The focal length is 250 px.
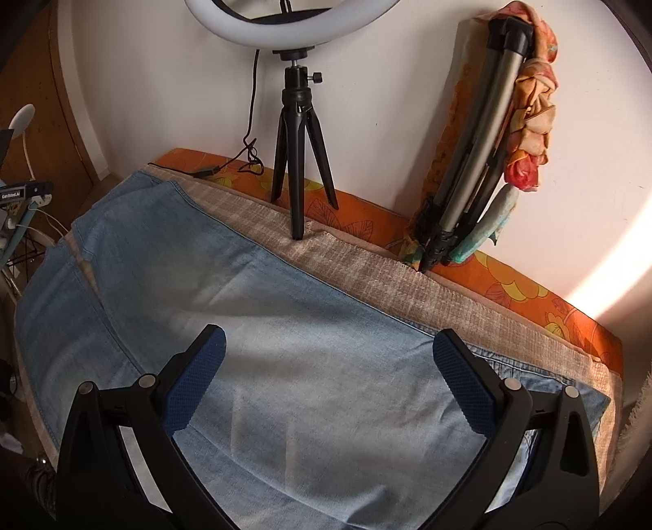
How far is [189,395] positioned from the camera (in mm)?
68

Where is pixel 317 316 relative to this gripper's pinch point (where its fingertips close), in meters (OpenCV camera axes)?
(-0.011, 0.023, 0.122)

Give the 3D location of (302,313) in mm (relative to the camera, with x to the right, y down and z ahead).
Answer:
(-25, 57, 253)

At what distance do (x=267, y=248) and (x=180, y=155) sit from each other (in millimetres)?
431

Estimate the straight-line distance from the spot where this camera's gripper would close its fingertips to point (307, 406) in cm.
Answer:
12.2

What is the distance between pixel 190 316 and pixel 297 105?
25.4 centimetres

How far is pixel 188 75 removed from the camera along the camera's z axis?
1.144 ft

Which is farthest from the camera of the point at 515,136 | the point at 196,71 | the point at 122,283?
the point at 196,71

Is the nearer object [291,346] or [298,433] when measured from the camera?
[298,433]

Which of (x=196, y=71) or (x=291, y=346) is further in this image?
(x=196, y=71)

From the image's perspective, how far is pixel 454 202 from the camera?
0.713 ft

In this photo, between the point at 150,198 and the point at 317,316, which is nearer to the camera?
the point at 317,316

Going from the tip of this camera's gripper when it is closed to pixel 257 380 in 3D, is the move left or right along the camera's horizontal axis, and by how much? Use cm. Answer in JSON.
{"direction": "left", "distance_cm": 6.7}

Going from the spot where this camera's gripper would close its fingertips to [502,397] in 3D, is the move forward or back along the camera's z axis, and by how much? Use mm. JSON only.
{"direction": "back", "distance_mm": 75}

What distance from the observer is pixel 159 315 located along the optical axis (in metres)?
0.237

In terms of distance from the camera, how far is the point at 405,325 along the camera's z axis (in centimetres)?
24.9

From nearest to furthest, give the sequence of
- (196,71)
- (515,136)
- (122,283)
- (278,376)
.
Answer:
(515,136) → (278,376) → (122,283) → (196,71)

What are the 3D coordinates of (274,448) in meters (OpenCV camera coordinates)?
(-0.046, 0.165, 0.168)

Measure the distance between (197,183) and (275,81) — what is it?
22.8cm

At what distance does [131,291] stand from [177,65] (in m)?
0.457

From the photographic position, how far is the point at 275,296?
26.6cm

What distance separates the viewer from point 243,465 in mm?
153

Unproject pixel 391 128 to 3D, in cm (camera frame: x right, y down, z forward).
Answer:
(8.0, -16.0, 27.6)

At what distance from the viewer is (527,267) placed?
29.1 centimetres

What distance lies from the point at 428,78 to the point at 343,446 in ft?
1.228

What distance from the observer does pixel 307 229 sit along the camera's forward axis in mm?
330

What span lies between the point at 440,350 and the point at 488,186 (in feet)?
0.637
